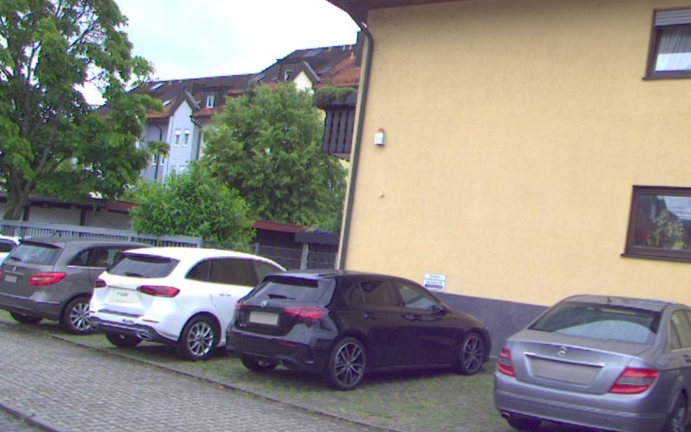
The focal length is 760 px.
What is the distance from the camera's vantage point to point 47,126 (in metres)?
26.1

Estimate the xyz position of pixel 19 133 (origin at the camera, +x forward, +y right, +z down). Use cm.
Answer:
(2315, -895, -210)

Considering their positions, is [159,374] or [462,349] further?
[462,349]

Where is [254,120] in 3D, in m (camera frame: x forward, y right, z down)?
(40.20, -4.39, -4.52)

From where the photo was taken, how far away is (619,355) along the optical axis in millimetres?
6302

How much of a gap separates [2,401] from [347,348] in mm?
3796

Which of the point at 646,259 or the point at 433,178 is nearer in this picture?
the point at 646,259

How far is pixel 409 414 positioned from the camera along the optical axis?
8243mm

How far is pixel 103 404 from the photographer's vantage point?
25.4 ft

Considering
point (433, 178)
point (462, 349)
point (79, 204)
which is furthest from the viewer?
point (79, 204)

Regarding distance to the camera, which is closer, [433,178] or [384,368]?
[384,368]

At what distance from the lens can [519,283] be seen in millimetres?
13030

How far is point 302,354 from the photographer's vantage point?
8.98m

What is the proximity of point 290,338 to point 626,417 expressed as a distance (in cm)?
433

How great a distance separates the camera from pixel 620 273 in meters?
11.9

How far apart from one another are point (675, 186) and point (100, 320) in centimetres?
882

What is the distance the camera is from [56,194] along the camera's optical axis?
25326 mm

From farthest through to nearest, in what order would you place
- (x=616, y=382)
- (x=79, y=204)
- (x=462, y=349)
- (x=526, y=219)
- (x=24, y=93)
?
(x=79, y=204), (x=24, y=93), (x=526, y=219), (x=462, y=349), (x=616, y=382)

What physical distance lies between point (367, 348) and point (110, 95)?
58.6ft

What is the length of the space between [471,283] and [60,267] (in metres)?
6.86

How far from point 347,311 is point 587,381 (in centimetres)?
368

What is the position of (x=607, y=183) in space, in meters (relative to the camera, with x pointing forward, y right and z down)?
(12.24, 4.35, -0.55)

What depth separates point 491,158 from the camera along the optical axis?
1379cm
